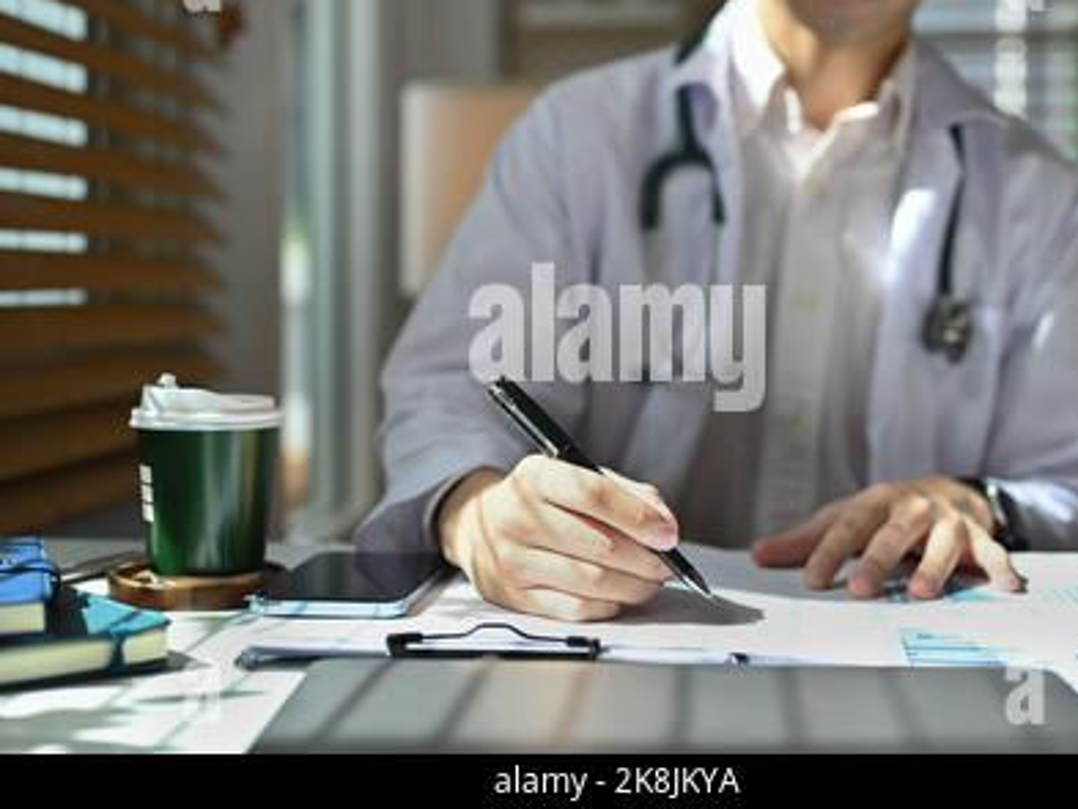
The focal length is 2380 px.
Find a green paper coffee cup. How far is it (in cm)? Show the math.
Location: (207, 478)
Opposite edges: (201, 390), (212, 574)
Span in pixels = √((212 - 201)² + (574 - 390)²) = 184 px
Physical span ≈ 8.9 cm
Depth = focal length · physical span / span in pixels = 2380 · 8.9 / 184 = 115.1 cm
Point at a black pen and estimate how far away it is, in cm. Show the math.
Location: (577, 459)
Opposite edges: (495, 382), (709, 596)
Span in pixels = √((709 - 495)² + (596 - 382)²) = 303 px
Physical span ≈ 15.1 cm
Depth = focal length · physical span / span in pixels = 2380 · 15.1 / 303 = 118.6 cm
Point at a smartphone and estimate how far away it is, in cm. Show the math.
Location: (349, 585)
Opposite edges: (250, 599), (448, 571)
Span in pixels = √((448 - 250)² + (599 - 571)²) = 200 px
Physical span ≈ 10.1 cm
Depth = focal length · physical span / span in pixels = 2380 · 10.1 / 200 = 120.2 cm
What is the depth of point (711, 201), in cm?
153.8
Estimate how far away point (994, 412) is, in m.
1.579
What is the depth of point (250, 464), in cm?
115.2
